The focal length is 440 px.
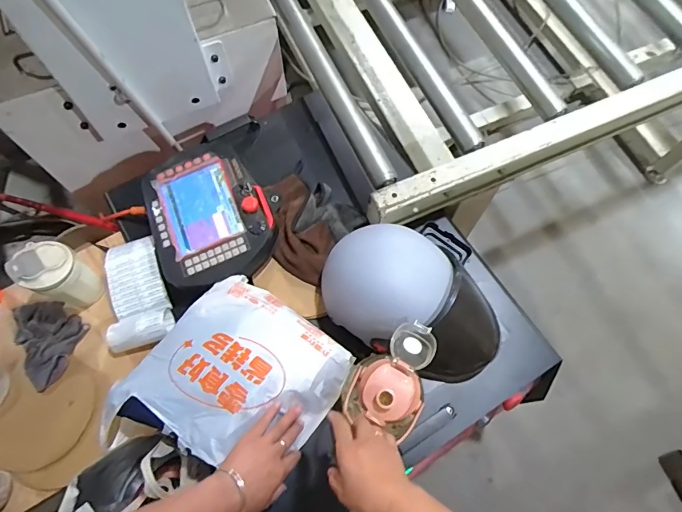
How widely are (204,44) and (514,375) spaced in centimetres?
88.4

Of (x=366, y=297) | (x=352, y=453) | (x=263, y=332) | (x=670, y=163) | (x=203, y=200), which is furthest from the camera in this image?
(x=670, y=163)

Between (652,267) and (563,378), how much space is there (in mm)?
559

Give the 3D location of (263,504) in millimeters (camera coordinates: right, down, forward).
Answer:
(-98, 311, 551)

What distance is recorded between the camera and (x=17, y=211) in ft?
4.935

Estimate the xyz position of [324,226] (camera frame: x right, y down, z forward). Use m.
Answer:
(-0.031, -0.057, 0.847)

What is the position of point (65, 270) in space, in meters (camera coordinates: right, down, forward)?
(-0.454, 0.024, 0.725)

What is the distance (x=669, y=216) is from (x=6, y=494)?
1.980 m

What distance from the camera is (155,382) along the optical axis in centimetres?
65.0

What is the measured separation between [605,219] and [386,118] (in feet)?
3.153

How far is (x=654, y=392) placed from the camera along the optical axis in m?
1.307

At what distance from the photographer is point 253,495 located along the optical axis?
0.538 metres

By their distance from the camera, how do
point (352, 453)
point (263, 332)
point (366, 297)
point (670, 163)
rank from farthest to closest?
point (670, 163) > point (366, 297) > point (263, 332) > point (352, 453)

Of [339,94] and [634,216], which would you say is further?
[634,216]

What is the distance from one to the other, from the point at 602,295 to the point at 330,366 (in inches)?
47.11

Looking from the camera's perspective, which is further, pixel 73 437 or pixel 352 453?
pixel 73 437

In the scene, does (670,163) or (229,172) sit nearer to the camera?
(229,172)

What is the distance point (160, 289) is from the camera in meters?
0.827

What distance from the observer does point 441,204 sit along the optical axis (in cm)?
88.0

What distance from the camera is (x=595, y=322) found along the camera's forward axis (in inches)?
56.04

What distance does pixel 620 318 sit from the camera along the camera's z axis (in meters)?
1.429

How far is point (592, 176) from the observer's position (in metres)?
1.616

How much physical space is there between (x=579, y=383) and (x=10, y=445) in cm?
142.1
